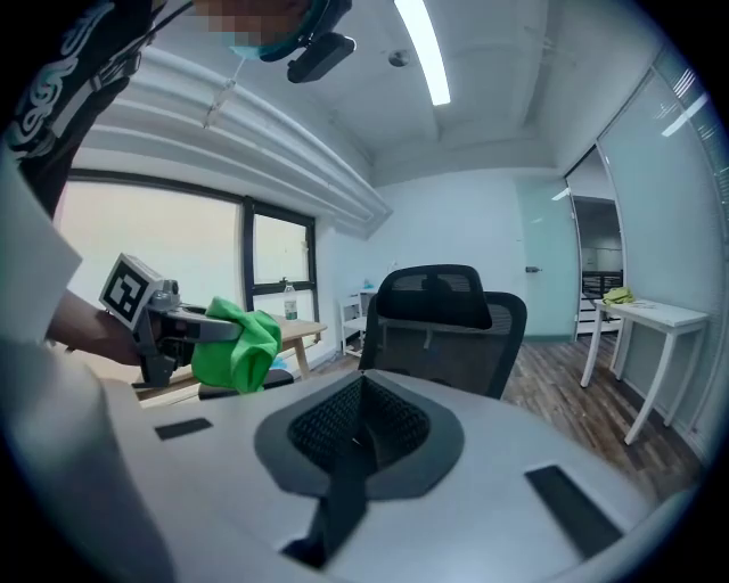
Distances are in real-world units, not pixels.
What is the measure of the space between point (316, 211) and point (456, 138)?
2.538 meters

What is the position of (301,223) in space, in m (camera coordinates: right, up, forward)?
(-0.830, 0.780, 2.074)

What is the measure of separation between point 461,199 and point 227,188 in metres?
2.821

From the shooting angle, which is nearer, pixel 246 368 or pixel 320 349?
pixel 246 368

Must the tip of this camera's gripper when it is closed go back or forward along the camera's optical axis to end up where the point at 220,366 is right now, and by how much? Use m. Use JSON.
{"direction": "forward", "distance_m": 0.069}

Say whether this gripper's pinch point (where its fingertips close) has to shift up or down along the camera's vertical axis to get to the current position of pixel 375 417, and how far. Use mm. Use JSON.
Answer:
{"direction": "down", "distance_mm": 25}

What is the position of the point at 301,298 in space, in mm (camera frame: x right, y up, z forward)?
(-841, -187, 2161)

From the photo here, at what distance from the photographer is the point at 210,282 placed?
1.219 metres

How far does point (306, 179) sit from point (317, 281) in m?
1.289

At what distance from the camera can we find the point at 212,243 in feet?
4.040

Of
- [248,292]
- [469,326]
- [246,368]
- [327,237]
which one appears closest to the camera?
[246,368]

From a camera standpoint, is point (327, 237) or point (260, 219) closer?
point (260, 219)

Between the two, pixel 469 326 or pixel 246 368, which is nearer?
pixel 246 368

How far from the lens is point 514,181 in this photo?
1816 mm

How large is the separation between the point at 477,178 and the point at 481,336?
106.70 inches

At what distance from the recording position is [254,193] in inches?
52.94

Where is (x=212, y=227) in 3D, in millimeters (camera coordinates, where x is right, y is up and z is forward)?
(-1391, 520, 1220)

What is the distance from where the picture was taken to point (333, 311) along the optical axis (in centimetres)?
222.6

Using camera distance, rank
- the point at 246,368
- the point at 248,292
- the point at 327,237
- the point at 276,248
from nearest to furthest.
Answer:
the point at 246,368, the point at 248,292, the point at 276,248, the point at 327,237

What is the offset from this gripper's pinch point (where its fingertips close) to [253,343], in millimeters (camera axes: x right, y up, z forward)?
(-136, -22, 84)

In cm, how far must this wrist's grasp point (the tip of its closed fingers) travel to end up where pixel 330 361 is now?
202.5

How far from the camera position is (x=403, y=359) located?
0.520m

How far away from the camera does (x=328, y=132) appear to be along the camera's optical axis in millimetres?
1904

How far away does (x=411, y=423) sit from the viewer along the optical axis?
65 mm

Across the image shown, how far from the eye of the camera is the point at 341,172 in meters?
1.594

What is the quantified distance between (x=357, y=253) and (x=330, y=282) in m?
0.726

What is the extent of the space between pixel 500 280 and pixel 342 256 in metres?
2.223
